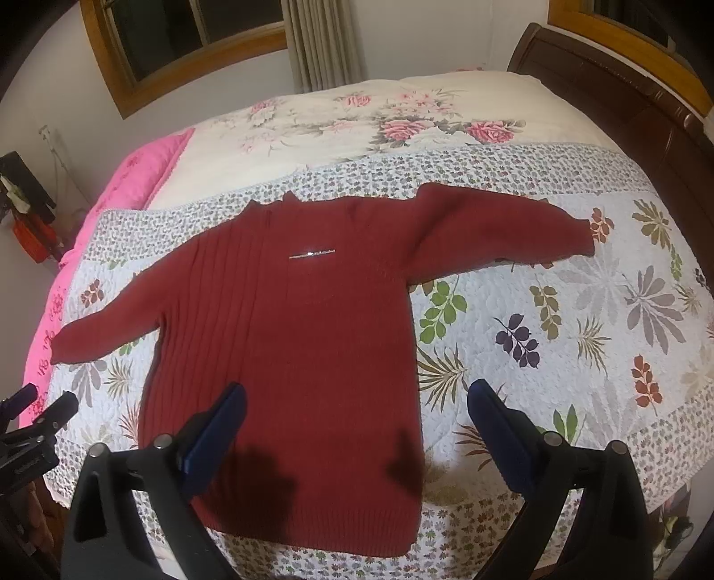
Measured from the camera, point (259, 196) is 0.56 metres away.
The scene depth at point (479, 457) is 0.28 metres.
Of point (367, 221) and point (359, 136), the one farther from the camera is point (359, 136).
Between point (469, 362) and point (411, 197), the nearer to the camera turns out to be point (469, 362).
From the lens, point (210, 311) is about 0.43 metres away.
The Euclidean distance from point (411, 197) to point (210, 311) measures 0.40 metres.
